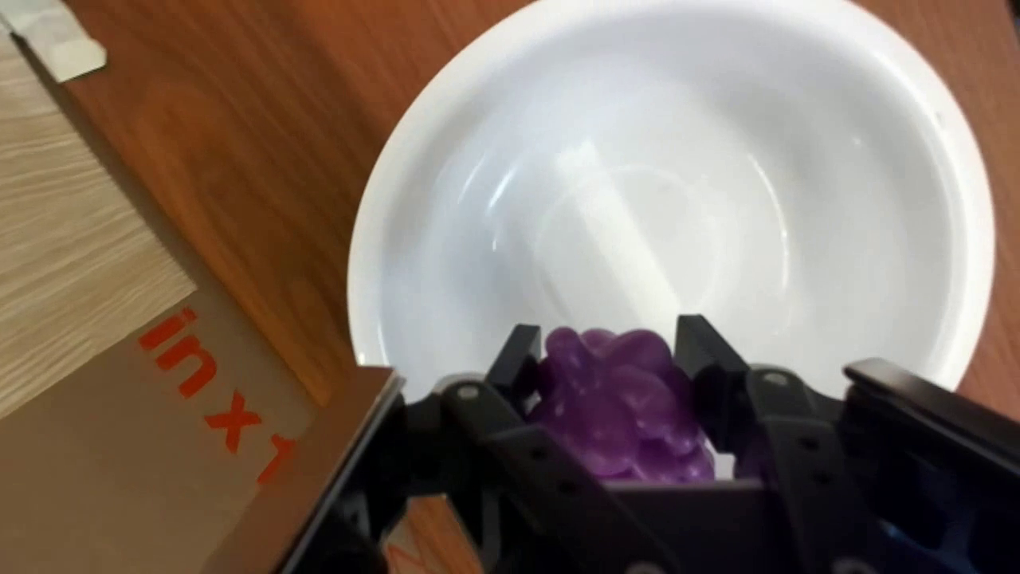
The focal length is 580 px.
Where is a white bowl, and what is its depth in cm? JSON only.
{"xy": [664, 158], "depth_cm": 24.6}
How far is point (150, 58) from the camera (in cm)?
25.3
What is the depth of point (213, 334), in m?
0.28
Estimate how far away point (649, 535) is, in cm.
7.6
